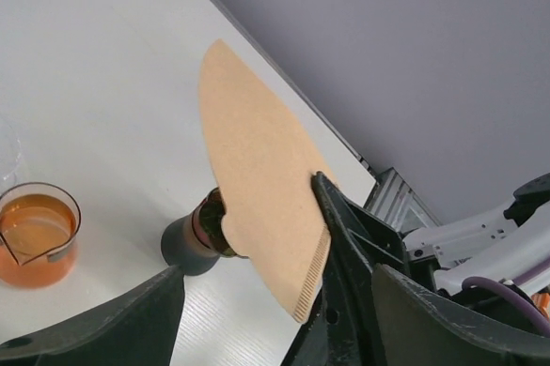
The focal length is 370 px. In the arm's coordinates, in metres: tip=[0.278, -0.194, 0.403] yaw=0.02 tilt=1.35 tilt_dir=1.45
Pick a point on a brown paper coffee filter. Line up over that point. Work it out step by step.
Brown paper coffee filter: at (264, 157)
Where the gripper would land: (109, 355)
Offset right in the picture ≈ 0.000 m
Offset up in the picture ≈ 0.065 m
Picture right, in the arm's axes = (cos(yaw), sin(yaw)) = (cos(0.02), sin(0.02)) = (1.000, 0.020)
Picture up, in the arm's axes = (-sin(yaw), cos(yaw)) = (-0.020, 1.000)
Move = offset right · picture right + offset up · picture up = 0.000 · (1.000, 0.020) + 0.065 · (-0.020, 1.000) = (-0.001, 0.065) m
New position = tip + move = (0.278, -0.194) + (-0.001, 0.065) = (0.277, -0.129) m
Distance to move = √((-0.001)² + 0.065²) = 0.065 m
Already lined up (within 0.02 m)? 0.065 ≥ 0.02, so no
